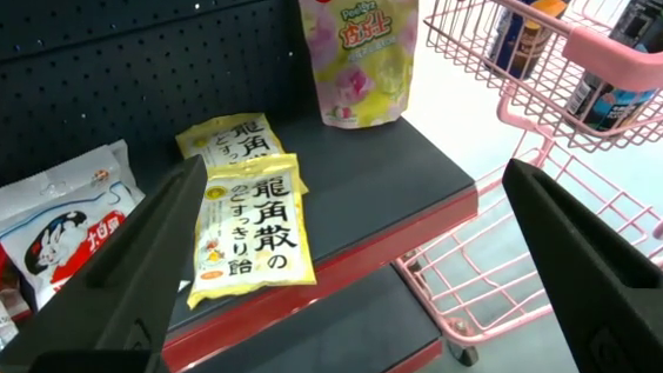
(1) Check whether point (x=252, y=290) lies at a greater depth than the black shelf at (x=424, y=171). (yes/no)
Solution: no
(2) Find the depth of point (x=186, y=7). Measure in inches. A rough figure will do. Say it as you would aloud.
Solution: nineteen inches
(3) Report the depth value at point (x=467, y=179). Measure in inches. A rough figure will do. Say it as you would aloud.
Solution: twenty inches
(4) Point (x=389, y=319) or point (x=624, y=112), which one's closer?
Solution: point (x=624, y=112)
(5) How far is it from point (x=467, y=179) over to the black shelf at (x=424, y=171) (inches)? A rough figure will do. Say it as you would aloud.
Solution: two inches
